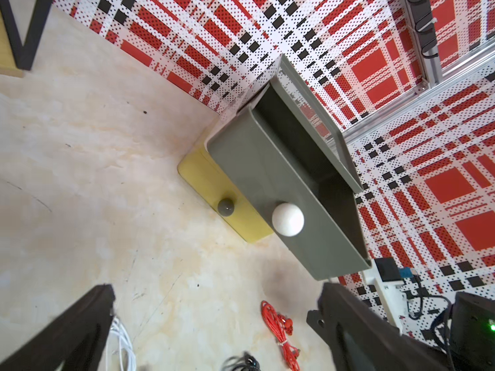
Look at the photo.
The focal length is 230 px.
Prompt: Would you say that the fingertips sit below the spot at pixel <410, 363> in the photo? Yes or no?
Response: no

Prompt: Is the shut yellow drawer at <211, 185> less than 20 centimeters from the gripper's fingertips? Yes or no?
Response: no

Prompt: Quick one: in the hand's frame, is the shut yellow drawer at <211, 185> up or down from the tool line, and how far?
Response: 10.8 centimeters down

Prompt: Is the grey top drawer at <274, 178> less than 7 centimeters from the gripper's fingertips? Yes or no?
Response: no

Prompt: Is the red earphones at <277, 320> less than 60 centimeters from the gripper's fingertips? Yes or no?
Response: yes

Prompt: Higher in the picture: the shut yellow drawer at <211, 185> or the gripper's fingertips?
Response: the shut yellow drawer at <211, 185>

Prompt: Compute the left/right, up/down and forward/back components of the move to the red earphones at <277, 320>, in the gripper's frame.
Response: 10.2 centimeters right; 29.4 centimeters down; 16.6 centimeters forward

